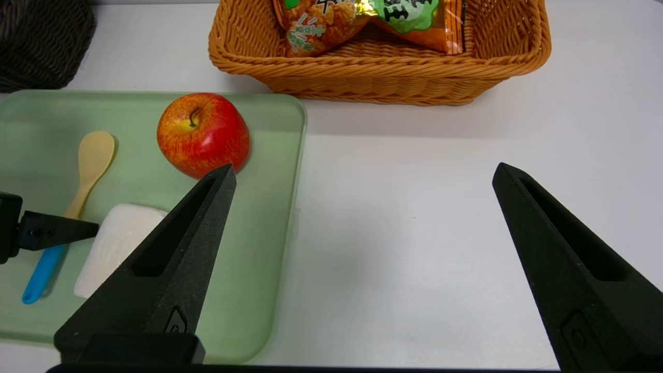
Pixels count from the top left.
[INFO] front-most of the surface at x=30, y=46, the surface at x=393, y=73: surface at x=393, y=73
